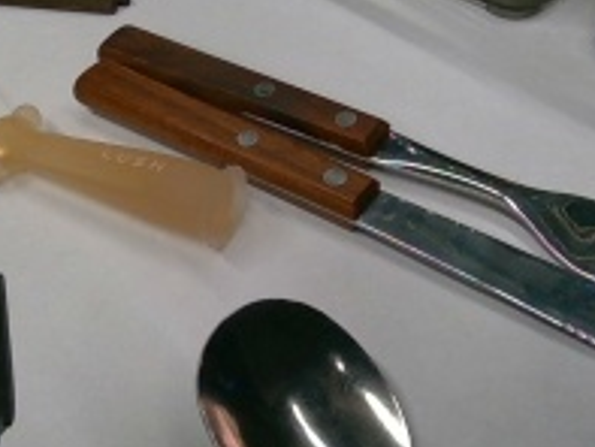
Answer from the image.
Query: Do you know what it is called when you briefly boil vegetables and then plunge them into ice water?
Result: Blanching
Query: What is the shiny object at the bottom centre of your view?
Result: It is the bowl of a metal spoon.
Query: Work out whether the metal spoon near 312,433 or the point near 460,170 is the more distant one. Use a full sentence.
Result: Of the metal spoon near 312,433 and the point near 460,170, the one sitting further away is the point near 460,170.
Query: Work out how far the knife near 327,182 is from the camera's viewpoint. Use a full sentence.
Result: The z-distance from the camera to the knife near 327,182 is 0.165 metres.
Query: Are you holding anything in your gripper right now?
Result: I can't see anything clearly being held in my gripper.
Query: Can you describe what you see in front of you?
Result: I see several utensils lying on a plain white surface. Two have riveted wooden handles and shiny metal ends, and there is a rounded metal spoon bowl as well. A translucent amber piece with raised lettering and a few dark items at the edges are also in view.
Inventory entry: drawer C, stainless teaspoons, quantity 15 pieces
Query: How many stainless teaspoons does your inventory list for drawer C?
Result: The inventory lists 15 pieces.
